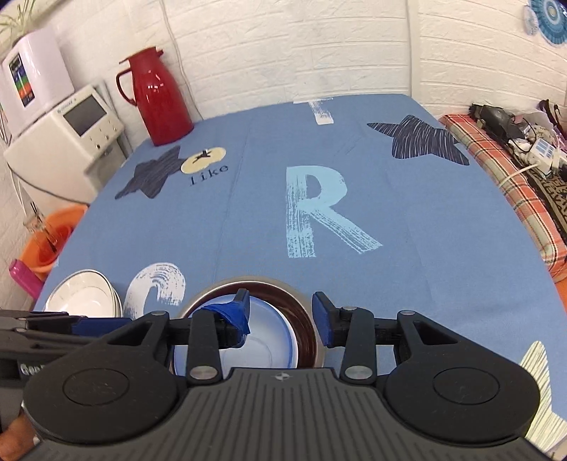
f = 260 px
The estimated depth of the red jug at [160, 96] from the camera is 0.616 m.
The estimated depth of the surface at [408, 320] from the camera is 0.080 m.
The estimated depth of the surface at [376, 211] from the camera is 0.355 m.
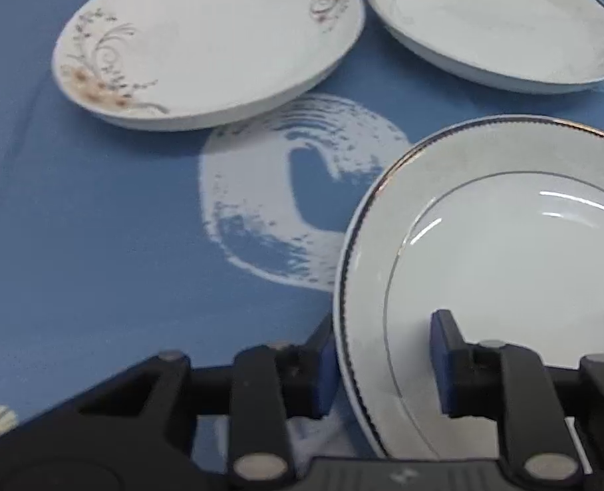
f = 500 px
The estimated depth of the blue-rimmed plate at [500, 20] from the camera is 0.300 m.
The estimated depth of the surface at [514, 60] from the camera is 0.273 m.
The estimated depth of the blue desk at [28, 226] from the camera is 0.217 m.
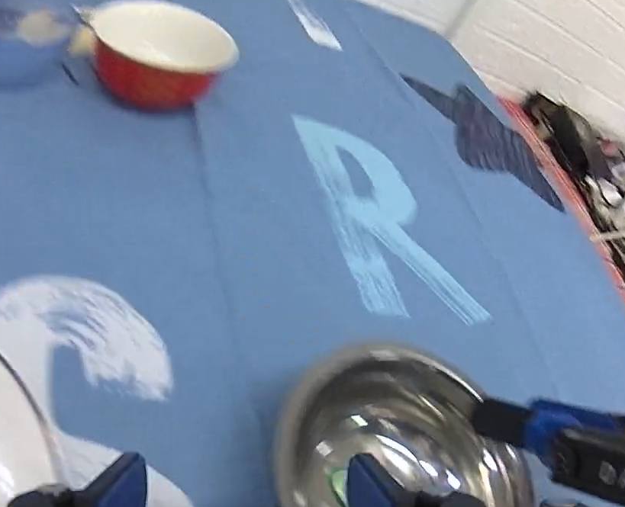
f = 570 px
The estimated depth of the surface at [534, 337] from the camera is 0.439 m.
The estimated depth of the surface at [144, 147] from the camera is 0.384 m.
The estimated depth of the surface at [419, 131] from the camera is 0.584 m.
